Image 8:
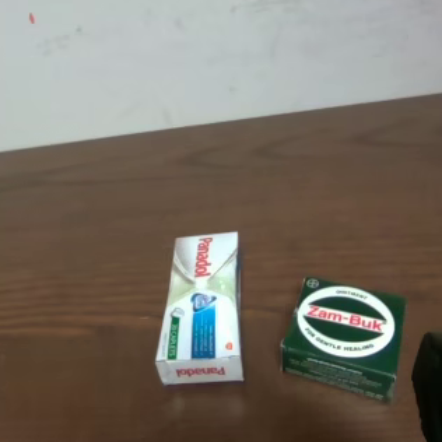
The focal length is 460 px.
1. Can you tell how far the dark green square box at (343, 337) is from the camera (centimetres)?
26 centimetres
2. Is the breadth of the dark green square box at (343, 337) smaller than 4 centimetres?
No
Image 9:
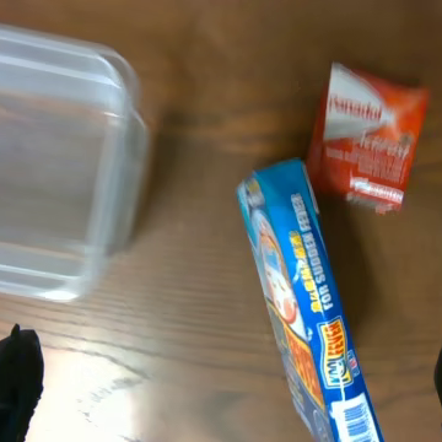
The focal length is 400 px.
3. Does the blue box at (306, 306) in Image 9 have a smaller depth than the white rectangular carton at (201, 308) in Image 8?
Yes
